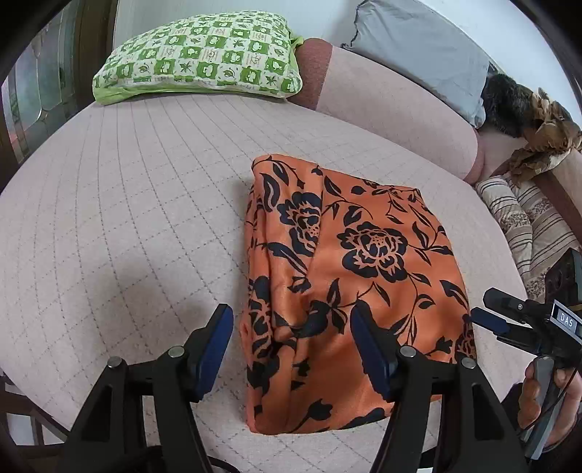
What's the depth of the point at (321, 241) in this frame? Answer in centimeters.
19.6 centimeters
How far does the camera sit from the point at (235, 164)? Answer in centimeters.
29.8 centimeters
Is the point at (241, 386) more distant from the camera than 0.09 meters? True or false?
True
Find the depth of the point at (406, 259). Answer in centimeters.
20.7 centimeters
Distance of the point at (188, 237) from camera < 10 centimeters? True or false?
False
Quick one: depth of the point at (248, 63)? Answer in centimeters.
35.8 centimeters
